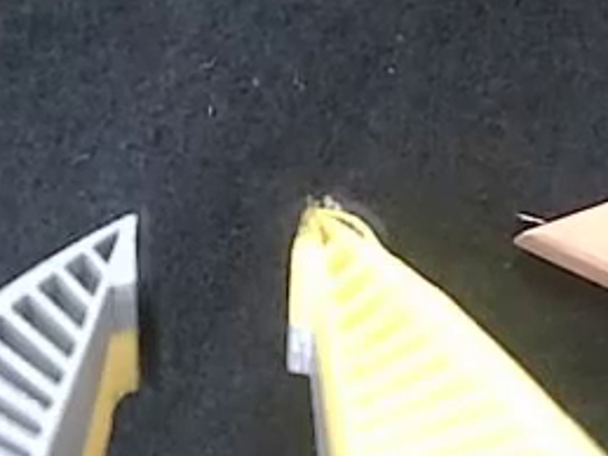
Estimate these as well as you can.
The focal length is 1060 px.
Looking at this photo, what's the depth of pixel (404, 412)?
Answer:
about 10.7 centimeters
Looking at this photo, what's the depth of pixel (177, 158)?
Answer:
about 16.1 centimeters
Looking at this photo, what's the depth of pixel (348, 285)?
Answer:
about 12.6 centimeters
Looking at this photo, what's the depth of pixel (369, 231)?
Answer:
about 16.1 centimeters
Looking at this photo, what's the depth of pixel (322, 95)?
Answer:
about 16.4 centimeters
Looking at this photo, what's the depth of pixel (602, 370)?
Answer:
about 16.1 centimeters
